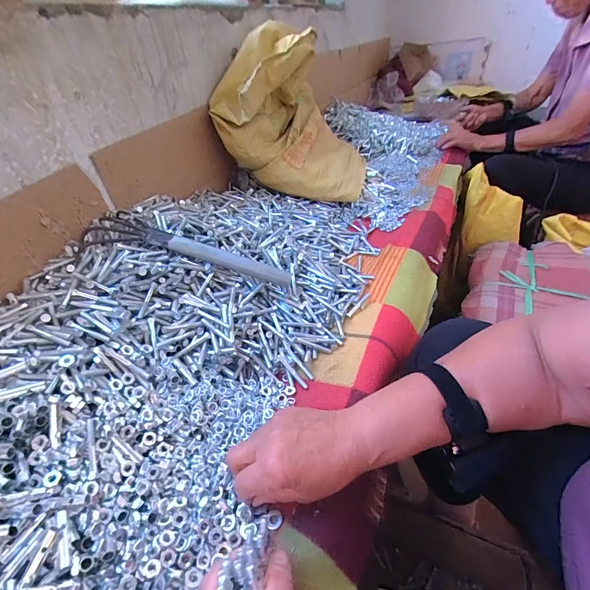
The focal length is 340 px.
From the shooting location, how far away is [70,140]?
50.4cm

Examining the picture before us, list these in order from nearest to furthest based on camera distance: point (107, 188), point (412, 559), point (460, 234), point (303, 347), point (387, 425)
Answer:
point (387, 425) → point (303, 347) → point (107, 188) → point (412, 559) → point (460, 234)

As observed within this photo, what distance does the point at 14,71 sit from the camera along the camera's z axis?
42.9 cm

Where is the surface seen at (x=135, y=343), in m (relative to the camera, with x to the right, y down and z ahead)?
(-0.194, 0.059, 0.411)

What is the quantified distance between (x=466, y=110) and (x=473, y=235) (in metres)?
0.52

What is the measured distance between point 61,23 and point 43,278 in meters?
0.35

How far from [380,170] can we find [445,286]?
1.467 feet

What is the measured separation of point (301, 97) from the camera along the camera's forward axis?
0.97 meters

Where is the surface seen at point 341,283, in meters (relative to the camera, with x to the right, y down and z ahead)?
(0.080, -0.020, 0.583)

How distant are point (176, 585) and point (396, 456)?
0.22m

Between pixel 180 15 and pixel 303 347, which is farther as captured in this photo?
pixel 180 15

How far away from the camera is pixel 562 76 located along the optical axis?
1.06m

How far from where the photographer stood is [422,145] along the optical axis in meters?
1.14

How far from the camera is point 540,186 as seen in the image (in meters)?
1.18

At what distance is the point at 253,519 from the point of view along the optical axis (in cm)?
32.4

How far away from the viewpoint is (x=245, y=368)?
468 mm

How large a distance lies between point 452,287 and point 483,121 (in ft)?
1.97

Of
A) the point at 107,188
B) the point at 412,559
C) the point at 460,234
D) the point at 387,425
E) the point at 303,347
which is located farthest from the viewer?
the point at 460,234

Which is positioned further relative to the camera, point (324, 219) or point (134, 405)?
point (324, 219)

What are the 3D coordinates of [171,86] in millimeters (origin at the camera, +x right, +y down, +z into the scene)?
(-245, -412, 667)

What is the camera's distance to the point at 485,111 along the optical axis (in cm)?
119.7

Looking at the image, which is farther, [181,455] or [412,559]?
[412,559]

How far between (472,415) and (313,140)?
29.47 inches
